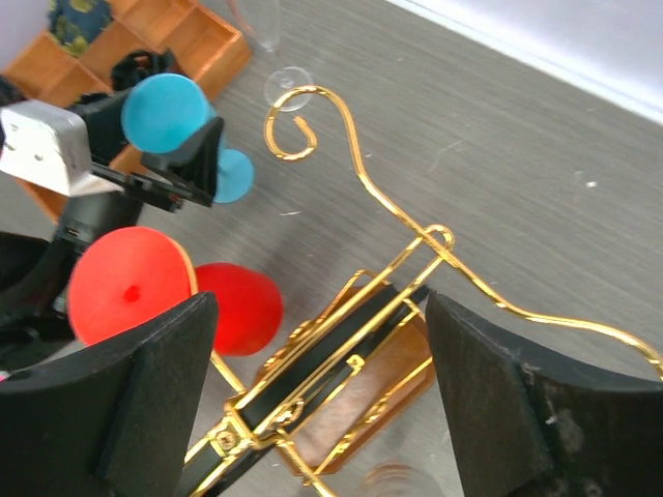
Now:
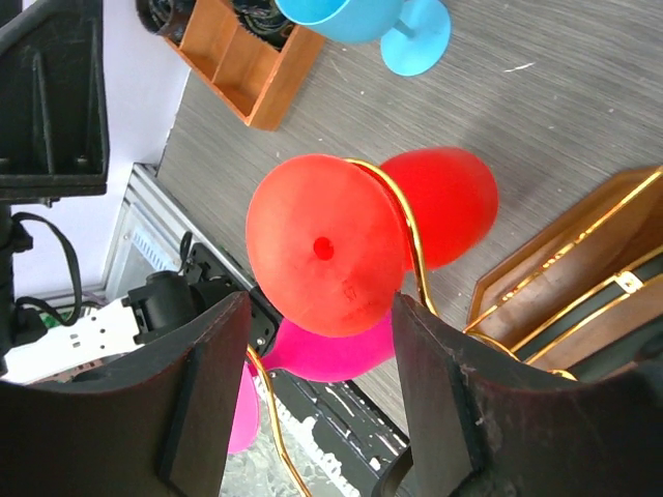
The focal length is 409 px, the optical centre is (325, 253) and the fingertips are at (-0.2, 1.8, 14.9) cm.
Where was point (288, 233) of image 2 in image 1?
[108, 280]
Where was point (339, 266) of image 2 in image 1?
[141, 307]
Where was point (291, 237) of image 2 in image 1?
[110, 283]
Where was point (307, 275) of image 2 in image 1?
[114, 310]
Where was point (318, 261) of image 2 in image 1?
[126, 301]
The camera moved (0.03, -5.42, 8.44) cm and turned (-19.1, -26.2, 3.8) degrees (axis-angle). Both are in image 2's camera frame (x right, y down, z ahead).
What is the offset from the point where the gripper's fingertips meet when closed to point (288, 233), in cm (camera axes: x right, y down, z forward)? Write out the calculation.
Same point in image 1: (108, 280)
Lens distortion: small
Corrected for the turn = (108, 280) rotated by (19.1, 26.2, -3.8) degrees = (309, 151)
Parallax in y = 151 − 233 = -82 px
Pixels from centre = 151 − 253 = -102 px
Depth = (focal length × move down − pixels from centre × move ahead) ÷ parallax = (409 × (-5.42) − (-102) × 8.44) ÷ (-82) = (-2216.78 − (-860.88)) ÷ (-82) = -1355.9 ÷ (-82) = 16.5 cm
Right of the camera = (x − centre x) × depth ÷ focal length = (288 − 325) × 16.5 ÷ 409 = -1.5 cm
Down from the camera = (y − centre y) × depth ÷ focal length = (233 − 253) × 16.5 ÷ 409 = -0.8 cm
From the fingertips = (right, down, depth) − fingertips = (-1.5, -0.8, 16.5) − (-0.2, 1.8, 14.9) = (-1.3, -2.6, 1.6) cm
Would the fingertips close on that exact spot? no
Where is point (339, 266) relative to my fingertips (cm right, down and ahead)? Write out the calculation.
Same point in image 1: (141, 307)
Lens distortion: small
Corrected for the turn = (141, 307) rotated by (19.1, 26.2, -3.8) degrees = (339, 173)
Parallax in y = 173 − 266 = -93 px
Pixels from centre = 173 − 253 = -80 px
Depth = (focal length × move down − pixels from centre × move ahead) ÷ parallax = (409 × (-5.42) − (-80) × 8.44) ÷ (-93) = (-2216.78 − (-675.2)) ÷ (-93) = -1541.58 ÷ (-93) = 16.6 cm
Right of the camera = (x − centre x) × depth ÷ focal length = (339 − 325) × 16.6 ÷ 409 = 0.6 cm
Down from the camera = (y − centre y) × depth ÷ focal length = (266 − 253) × 16.6 ÷ 409 = 0.5 cm
From the fingertips = (right, down, depth) − fingertips = (0.6, 0.5, 16.6) − (-0.2, 1.8, 14.9) = (0.8, -1.3, 1.7) cm
Would the fingertips close on that exact spot? no
